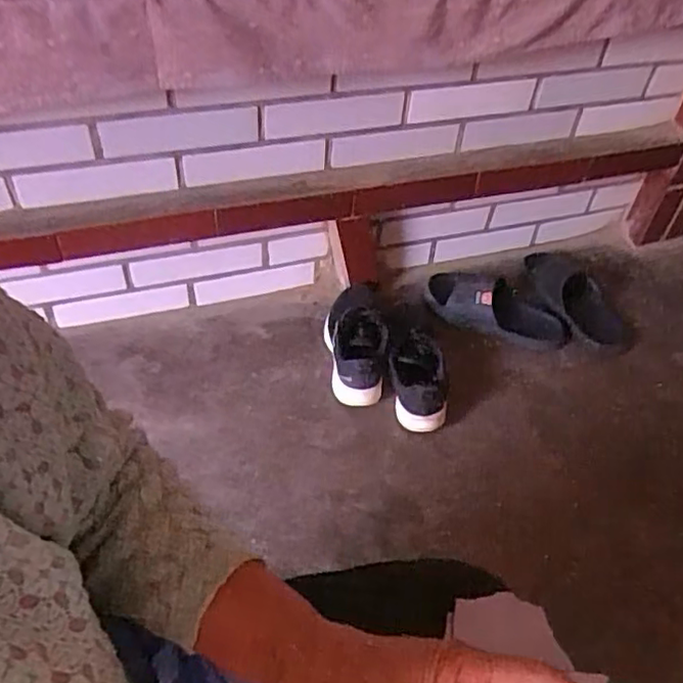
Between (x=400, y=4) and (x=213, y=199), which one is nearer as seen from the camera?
(x=400, y=4)

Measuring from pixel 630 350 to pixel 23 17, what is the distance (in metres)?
1.07

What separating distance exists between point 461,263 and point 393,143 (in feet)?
1.24

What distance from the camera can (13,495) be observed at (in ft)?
0.86

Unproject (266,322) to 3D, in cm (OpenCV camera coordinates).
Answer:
(-13.6, -3.4, 117.9)

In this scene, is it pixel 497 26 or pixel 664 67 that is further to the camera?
pixel 664 67

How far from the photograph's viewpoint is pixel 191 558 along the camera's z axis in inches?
13.93

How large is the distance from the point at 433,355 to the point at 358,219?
0.28 meters

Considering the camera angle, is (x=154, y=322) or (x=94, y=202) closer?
(x=94, y=202)

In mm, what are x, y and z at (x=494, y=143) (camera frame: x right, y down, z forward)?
(288, -372, 1226)

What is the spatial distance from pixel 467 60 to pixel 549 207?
17.52 inches

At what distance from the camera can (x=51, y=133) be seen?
895 millimetres

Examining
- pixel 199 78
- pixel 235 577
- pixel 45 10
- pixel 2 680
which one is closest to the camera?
pixel 2 680

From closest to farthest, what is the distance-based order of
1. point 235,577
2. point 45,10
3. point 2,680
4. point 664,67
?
1. point 2,680
2. point 235,577
3. point 45,10
4. point 664,67

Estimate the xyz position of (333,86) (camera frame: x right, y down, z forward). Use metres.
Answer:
(-0.012, -0.387, 0.988)

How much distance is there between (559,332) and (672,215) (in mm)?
472

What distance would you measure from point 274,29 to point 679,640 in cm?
99.1

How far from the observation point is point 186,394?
113.1 cm

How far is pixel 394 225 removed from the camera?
1231 millimetres

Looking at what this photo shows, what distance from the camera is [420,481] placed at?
1.03 m

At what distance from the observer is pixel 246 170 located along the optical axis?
104.5 centimetres

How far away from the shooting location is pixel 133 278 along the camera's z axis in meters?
1.13

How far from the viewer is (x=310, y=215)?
3.639 ft
